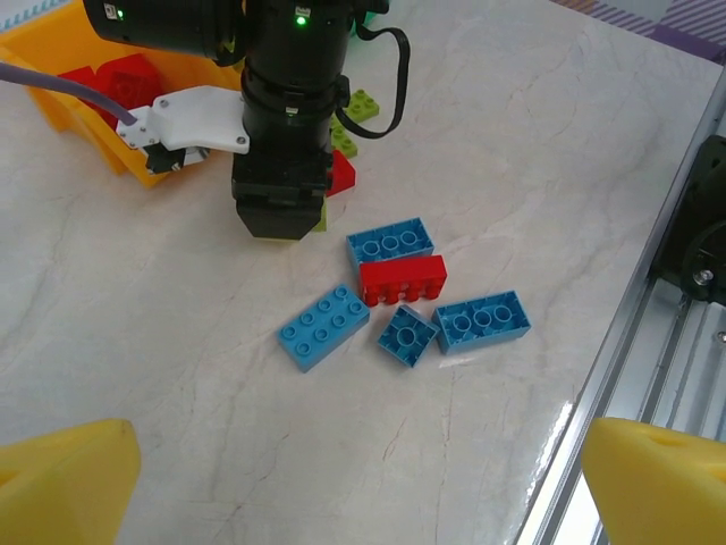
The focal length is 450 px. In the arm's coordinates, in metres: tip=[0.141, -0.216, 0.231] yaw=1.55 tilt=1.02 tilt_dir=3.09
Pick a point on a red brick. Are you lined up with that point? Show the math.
Red brick: pixel (404, 278)
Spot straight below the gripper: (344, 517)
Offset right in the image ≈ 0.043 m
Offset up in the image ≈ 0.152 m
Image right, in the arm's axes = (cos(yaw), sin(yaw)) = (cos(1.55), sin(1.55)) = (0.021, 1.000)
Image up, in the arm's axes = (-sin(yaw), cos(yaw)) = (-1.000, 0.021)
Move = offset right · image right + offset up · image up = 0.043 · (0.021, 1.000) + 0.152 · (-1.000, 0.021) = (-0.151, 0.046) m
Goal = tip + move = (0.141, -0.216) + (-0.151, 0.046) = (-0.010, -0.170) m
Length of the move = √((-0.151)² + 0.046²) = 0.158 m
Lined up (within 0.02 m)? 0.158 ≥ 0.02, so no
